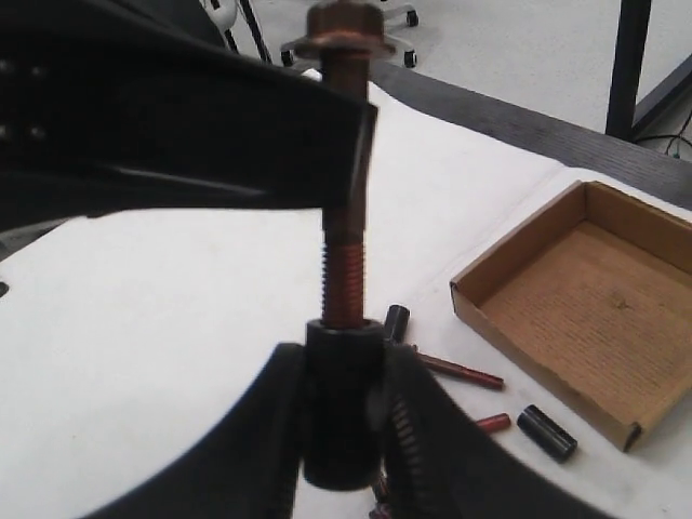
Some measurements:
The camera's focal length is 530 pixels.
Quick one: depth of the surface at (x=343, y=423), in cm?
I'd estimate 10.7 centimetres.

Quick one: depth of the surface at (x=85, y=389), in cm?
I'd estimate 45.2 centimetres.

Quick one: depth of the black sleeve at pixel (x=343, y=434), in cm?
I'd estimate 10.7 centimetres.

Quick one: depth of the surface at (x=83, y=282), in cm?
I'd estimate 55.1 centimetres.

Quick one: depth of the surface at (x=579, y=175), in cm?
I'd estimate 49.8 centimetres.

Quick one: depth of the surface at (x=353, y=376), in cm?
I'd estimate 10.7 centimetres.

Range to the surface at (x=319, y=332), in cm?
It's about 10.9 centimetres away.

